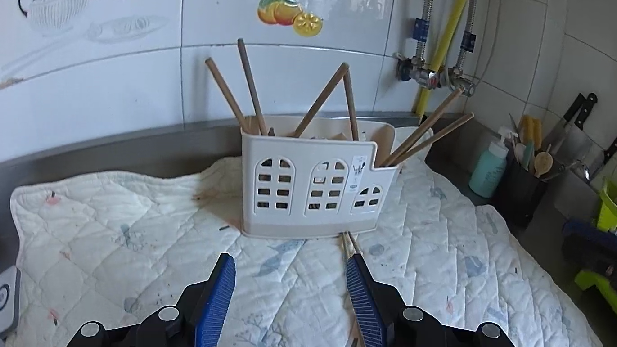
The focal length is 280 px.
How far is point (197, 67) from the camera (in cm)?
32.3
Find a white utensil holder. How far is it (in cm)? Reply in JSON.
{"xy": [319, 184], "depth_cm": 31.7}
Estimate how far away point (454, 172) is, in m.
0.59
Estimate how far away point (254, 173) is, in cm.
30.2
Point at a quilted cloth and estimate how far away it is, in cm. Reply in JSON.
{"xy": [111, 247], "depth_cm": 30.1}
